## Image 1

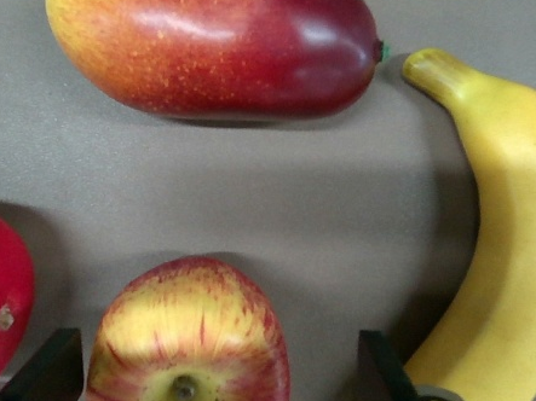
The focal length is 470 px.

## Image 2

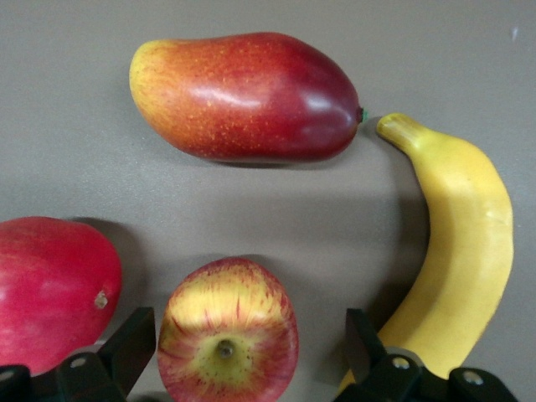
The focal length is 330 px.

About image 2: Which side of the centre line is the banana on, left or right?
right
